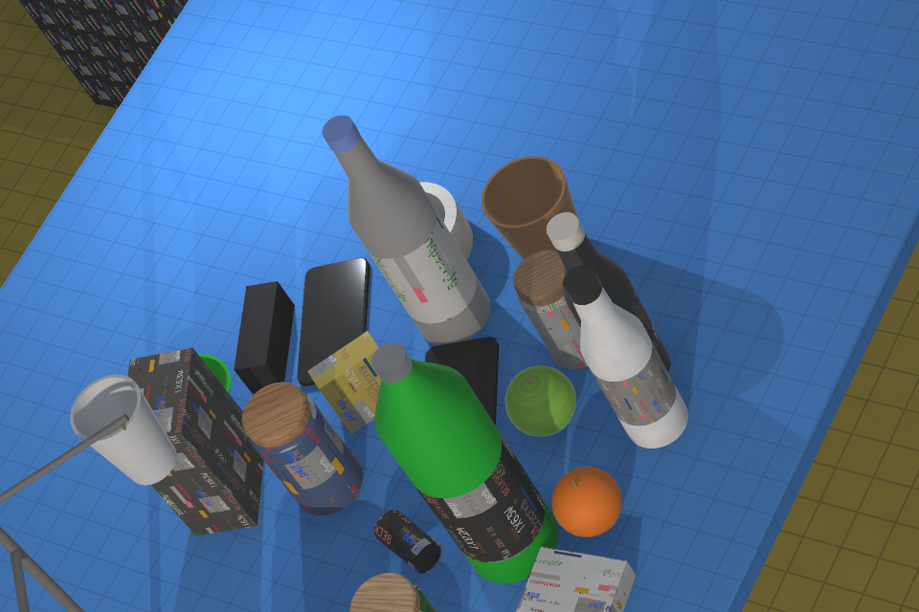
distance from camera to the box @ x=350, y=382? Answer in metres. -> I'd estimate 2.37 meters.
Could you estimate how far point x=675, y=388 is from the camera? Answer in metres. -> Looks like 2.26 meters.
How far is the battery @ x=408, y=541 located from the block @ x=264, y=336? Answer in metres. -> They're about 0.31 meters apart.
